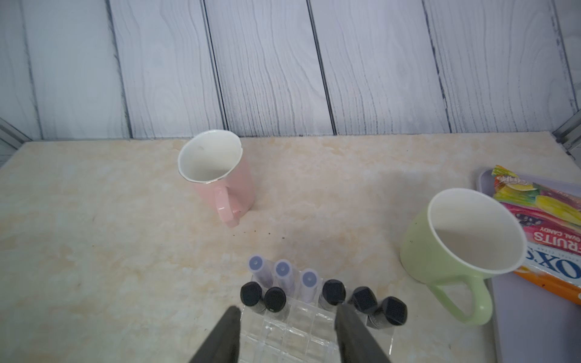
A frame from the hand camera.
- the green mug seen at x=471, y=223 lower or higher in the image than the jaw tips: Higher.
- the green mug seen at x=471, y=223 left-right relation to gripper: Right.
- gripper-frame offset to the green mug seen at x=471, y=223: 20.4 cm right, 4.2 cm down, 12.9 cm forward.
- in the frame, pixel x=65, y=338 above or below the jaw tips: Below.
